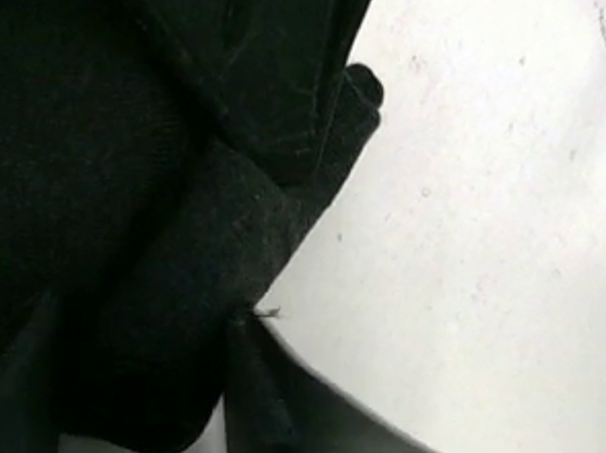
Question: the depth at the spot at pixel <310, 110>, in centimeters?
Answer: About 15.4 centimeters.

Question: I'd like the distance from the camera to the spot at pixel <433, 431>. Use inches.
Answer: Its depth is about 7.7 inches.

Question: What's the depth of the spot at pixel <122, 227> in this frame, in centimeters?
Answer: 15.4 centimeters, roughly.

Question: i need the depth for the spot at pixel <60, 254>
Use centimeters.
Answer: Roughly 14.8 centimeters from the viewpoint.

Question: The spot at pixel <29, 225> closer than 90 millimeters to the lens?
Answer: no

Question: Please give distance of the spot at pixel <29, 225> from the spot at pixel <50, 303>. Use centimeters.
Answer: approx 2.2 centimeters

